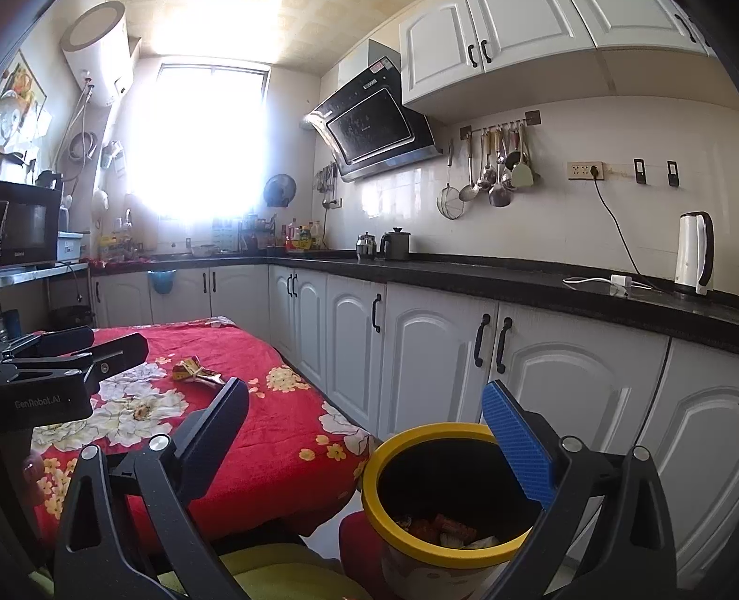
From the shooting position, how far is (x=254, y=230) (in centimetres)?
217.5

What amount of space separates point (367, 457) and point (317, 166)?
8.383ft

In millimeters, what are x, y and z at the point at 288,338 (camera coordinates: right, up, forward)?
(-480, -226, 1650)

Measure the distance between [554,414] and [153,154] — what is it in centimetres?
279.3

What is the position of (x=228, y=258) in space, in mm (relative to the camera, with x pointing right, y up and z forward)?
(-897, 264, 1671)

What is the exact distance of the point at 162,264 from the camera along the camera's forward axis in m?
1.404

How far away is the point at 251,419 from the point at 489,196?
1.201 meters

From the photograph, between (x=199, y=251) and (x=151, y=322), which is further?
(x=199, y=251)

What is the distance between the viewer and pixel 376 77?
44.23 inches

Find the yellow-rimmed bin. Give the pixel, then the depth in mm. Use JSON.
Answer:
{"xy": [396, 440], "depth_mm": 395}

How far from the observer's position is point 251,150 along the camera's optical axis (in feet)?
6.903

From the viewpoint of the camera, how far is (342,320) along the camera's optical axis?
1.126 meters

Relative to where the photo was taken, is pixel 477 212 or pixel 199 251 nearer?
pixel 477 212

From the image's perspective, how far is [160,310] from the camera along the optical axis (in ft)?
4.643

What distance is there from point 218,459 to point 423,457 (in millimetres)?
413

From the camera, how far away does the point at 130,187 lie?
153.1cm

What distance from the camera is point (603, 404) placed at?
0.379m

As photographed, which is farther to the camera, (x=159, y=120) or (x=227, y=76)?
(x=227, y=76)
